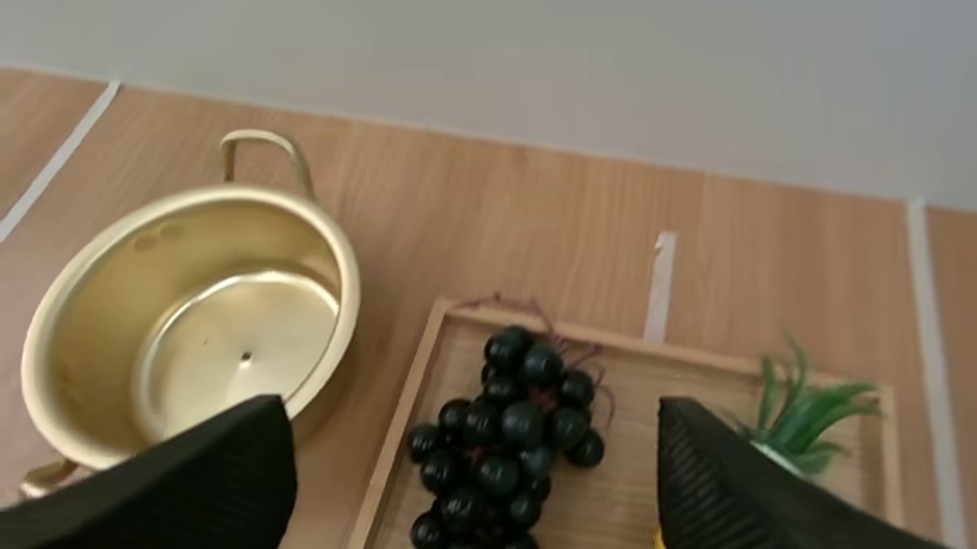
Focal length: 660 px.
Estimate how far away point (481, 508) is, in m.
0.295
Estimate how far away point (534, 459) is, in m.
0.313
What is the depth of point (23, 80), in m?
0.533
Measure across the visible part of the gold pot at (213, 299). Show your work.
Physical span ≈ 16.5 cm
Edges: (24, 347), (350, 248)
Span in the image = √((350 − 24)² + (347 − 248)²) = 341 px
